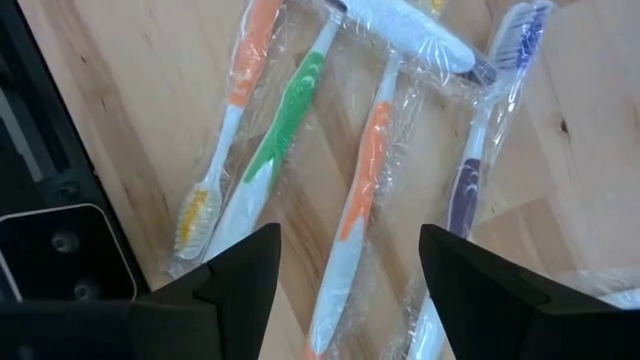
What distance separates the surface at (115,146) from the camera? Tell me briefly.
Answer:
The camera is 13.9 centimeters from the surface at (115,146).
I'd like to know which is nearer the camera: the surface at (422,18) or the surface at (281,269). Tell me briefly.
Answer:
I'd say the surface at (422,18).
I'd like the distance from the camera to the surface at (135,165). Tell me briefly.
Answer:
It's about 14.0 centimeters away.
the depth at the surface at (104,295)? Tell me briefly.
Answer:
Roughly 11.5 centimeters.
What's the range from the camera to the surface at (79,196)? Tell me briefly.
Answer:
13.3 centimeters or so.
